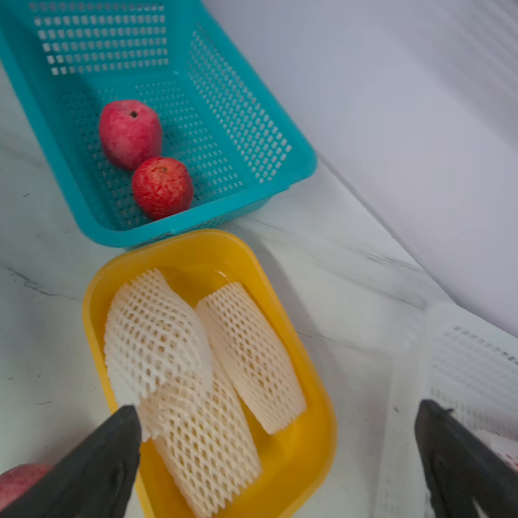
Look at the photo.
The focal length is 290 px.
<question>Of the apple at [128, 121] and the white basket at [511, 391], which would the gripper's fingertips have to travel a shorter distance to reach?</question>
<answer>the apple</answer>
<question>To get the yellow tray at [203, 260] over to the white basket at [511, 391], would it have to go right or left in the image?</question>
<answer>right</answer>
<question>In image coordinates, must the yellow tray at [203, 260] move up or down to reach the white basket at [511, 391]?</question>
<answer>down</answer>
